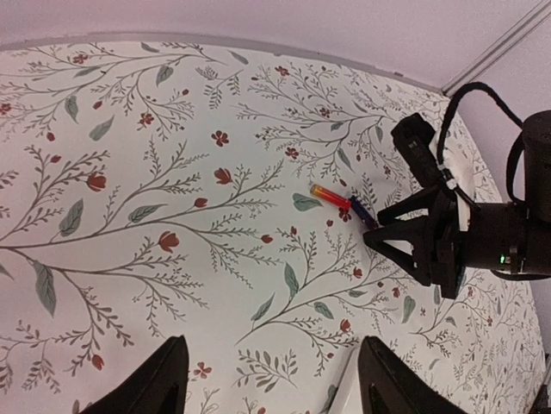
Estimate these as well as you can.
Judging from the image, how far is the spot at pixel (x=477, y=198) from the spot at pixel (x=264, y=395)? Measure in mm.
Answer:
493
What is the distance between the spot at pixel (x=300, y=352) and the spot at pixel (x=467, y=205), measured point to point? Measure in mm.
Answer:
179
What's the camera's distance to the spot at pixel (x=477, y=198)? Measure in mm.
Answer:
456
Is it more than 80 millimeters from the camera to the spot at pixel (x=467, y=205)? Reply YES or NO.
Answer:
YES
